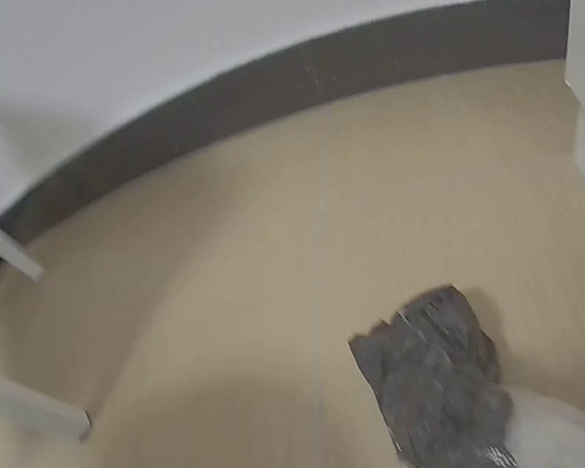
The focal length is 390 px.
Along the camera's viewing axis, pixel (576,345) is 212mm out.
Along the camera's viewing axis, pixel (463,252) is 305mm out.
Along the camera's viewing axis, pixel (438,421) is 169mm out.
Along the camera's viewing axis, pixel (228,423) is 308mm out.
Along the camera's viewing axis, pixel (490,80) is 457mm out.
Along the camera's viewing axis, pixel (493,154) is 367mm out.
